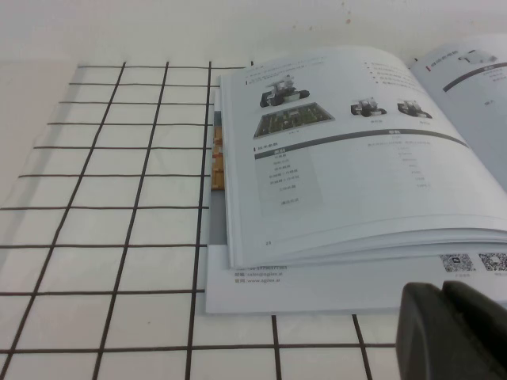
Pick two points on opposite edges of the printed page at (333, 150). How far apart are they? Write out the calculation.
Real size ~ 20.9 cm
Edge pixels: (226, 165), (458, 134)
Size in the image = sqrt((458 - 226)**2 + (165 - 134)**2) = 234 px
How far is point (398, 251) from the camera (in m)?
0.34
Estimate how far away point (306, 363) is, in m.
0.28
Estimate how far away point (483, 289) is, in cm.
31.8
